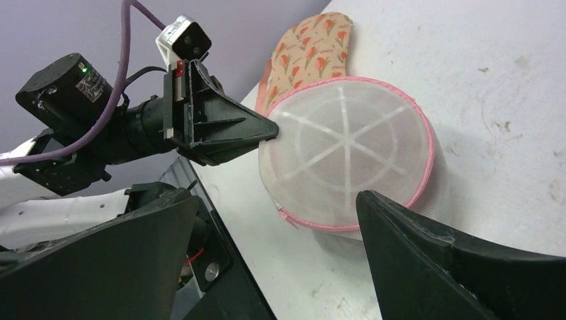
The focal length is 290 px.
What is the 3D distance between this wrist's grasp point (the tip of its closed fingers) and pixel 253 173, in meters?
0.40

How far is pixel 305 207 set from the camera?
0.844 ft

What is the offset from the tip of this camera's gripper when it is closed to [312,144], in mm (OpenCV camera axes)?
(31, -32, 114)

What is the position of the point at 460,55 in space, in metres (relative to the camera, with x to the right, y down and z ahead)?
(0.256, -0.149, 0.410)

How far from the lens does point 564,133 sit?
0.939 ft

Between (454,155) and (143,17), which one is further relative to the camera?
(143,17)

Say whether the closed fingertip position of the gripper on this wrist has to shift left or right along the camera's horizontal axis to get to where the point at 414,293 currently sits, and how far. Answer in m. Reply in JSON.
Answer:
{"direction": "right", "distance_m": 0.043}

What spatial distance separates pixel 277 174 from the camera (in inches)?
10.46

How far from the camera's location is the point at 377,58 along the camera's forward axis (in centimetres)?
50.9

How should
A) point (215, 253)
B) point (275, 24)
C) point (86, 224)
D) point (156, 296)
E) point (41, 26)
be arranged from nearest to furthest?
point (156, 296) → point (86, 224) → point (215, 253) → point (41, 26) → point (275, 24)

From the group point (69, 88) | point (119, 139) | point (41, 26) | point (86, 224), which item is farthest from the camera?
point (41, 26)

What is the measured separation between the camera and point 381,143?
25.6 cm

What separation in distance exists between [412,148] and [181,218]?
0.21 m

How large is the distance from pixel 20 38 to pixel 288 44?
49.1 cm

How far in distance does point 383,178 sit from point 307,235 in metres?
0.19

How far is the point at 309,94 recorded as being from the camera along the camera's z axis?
0.29 m

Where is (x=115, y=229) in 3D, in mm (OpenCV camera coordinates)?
(-51, 21, 88)

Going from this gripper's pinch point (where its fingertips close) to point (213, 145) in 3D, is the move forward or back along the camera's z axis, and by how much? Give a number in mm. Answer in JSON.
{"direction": "forward", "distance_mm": 119}

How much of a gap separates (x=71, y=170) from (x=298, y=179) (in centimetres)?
24.5

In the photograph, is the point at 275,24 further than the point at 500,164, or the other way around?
the point at 275,24

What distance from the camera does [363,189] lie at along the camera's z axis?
0.821 ft

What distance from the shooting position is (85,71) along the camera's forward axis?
25.9cm

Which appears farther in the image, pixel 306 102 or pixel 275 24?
pixel 275 24

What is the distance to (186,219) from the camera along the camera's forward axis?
137mm

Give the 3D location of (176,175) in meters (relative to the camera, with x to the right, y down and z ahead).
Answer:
(-0.255, 0.038, 0.708)

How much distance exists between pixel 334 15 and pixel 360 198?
54.6cm
